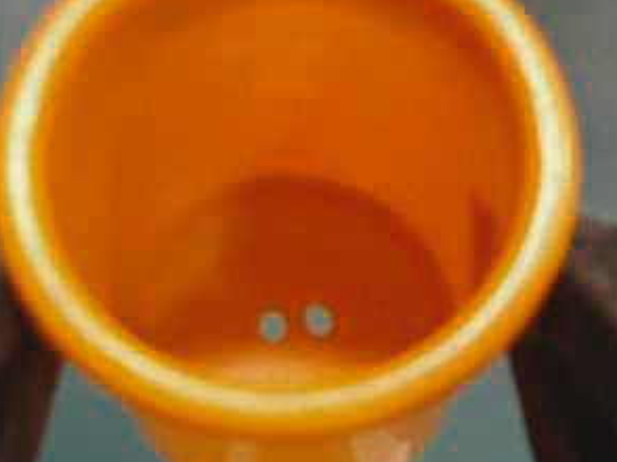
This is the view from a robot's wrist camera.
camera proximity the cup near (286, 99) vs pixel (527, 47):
pixel (527, 47)
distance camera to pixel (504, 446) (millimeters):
242
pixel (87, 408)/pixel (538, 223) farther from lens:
pixel (87, 408)
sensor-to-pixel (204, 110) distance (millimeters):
140
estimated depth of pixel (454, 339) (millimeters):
104
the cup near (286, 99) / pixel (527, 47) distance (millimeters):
33
